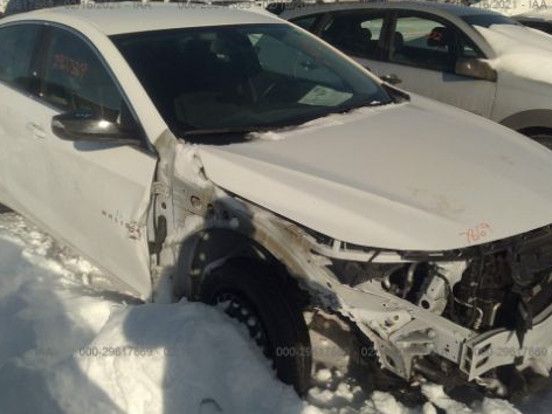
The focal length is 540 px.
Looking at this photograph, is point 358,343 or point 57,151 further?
point 57,151

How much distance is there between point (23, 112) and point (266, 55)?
1.53 m

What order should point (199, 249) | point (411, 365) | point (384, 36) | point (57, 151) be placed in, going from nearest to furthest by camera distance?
point (411, 365), point (199, 249), point (57, 151), point (384, 36)

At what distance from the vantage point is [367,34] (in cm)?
580

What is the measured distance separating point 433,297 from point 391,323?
20 cm

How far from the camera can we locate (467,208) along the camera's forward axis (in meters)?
2.12

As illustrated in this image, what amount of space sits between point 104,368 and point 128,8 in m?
2.27

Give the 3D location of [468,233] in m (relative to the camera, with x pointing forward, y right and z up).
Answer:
(2.02, 0.71, -0.10)

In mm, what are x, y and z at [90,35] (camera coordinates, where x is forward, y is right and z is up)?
(2952, -1008, 932)

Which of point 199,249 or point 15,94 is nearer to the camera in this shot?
point 199,249

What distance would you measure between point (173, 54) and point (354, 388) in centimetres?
192

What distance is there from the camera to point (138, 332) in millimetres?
2464

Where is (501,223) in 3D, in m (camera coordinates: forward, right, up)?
(2.10, 0.86, -0.07)

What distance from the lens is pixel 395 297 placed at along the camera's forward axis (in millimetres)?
2069

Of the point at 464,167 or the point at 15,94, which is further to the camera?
the point at 15,94

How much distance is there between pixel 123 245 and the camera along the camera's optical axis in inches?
111

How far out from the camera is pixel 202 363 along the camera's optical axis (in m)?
2.30

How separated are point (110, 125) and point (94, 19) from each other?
3.15 ft

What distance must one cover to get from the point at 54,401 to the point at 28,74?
6.94 ft

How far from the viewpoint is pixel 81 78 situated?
9.78ft

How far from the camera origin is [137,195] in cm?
262

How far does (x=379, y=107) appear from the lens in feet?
10.4

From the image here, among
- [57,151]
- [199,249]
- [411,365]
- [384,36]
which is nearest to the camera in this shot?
[411,365]
